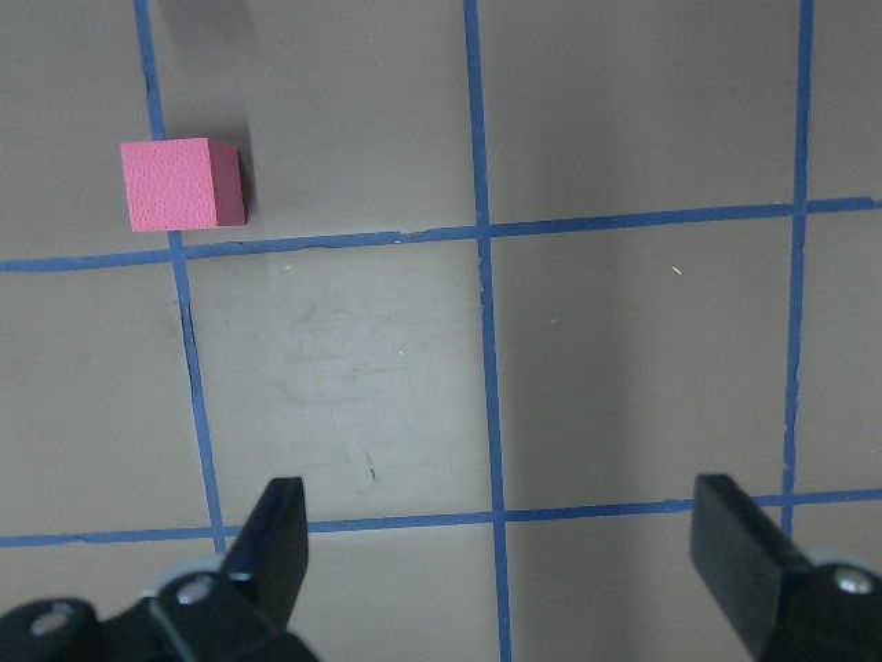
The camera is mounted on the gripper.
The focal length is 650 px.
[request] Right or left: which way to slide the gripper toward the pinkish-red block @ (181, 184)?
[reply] left
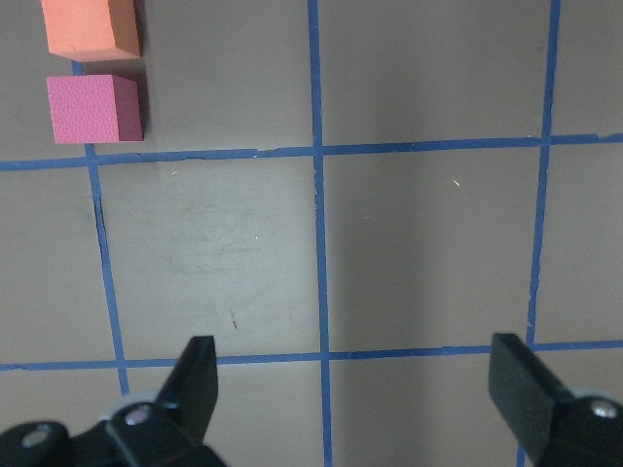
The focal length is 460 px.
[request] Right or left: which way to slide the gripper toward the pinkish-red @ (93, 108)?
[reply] left
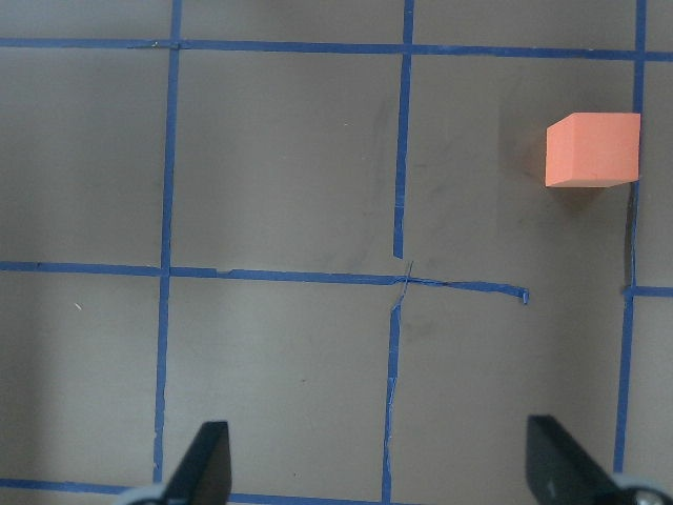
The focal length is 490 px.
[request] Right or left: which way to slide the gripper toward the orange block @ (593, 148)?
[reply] right
